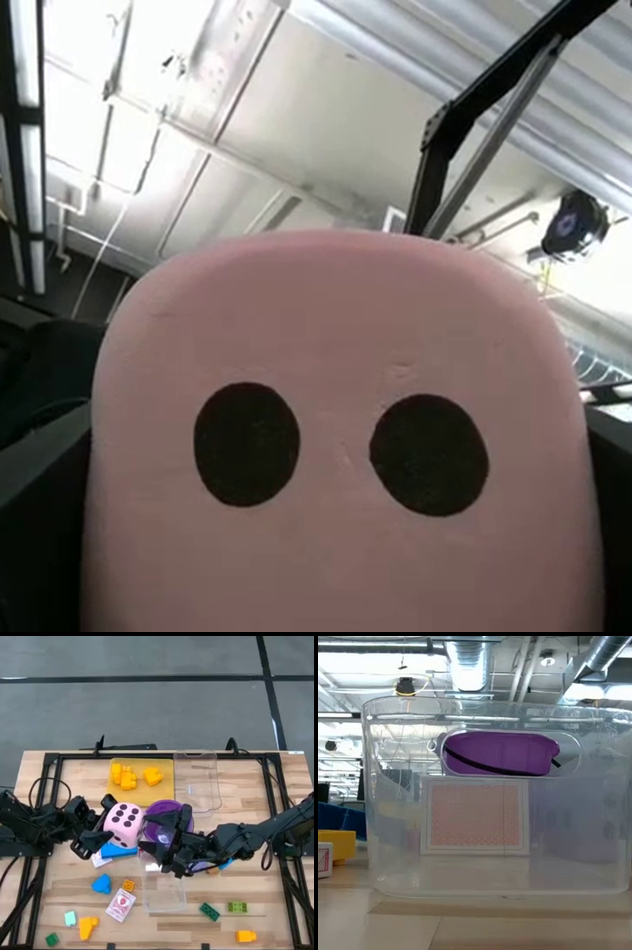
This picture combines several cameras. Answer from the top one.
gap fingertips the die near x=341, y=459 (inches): 1.3
